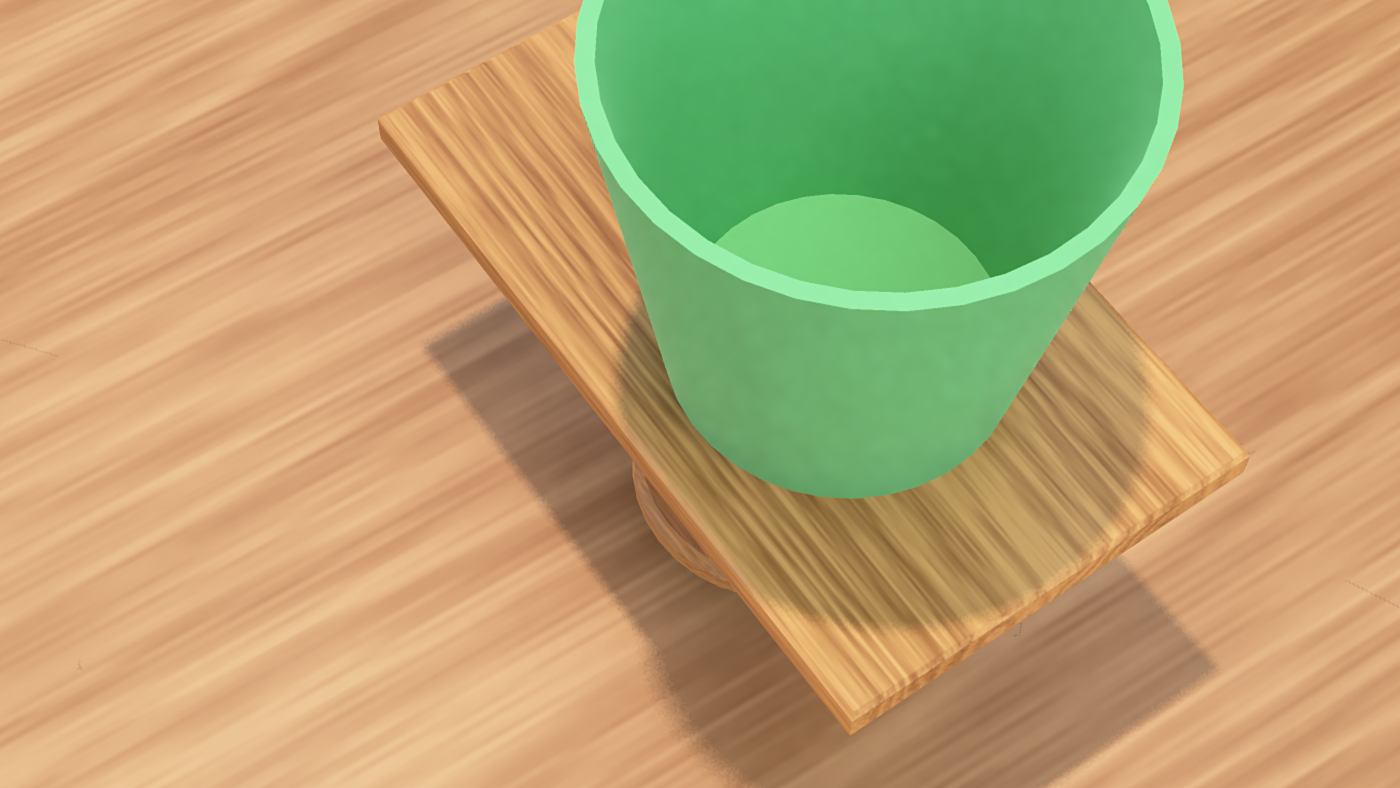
<question>What is the distance between the camera and the cup at <869, 202>?</question>
<answer>~447 mm</answer>
<question>What's the distance from my viewpoint to point <478, 418>?</question>
<answer>~511 mm</answer>
<question>What's the camera depth reading for point <713, 149>?</question>
<answer>~426 mm</answer>
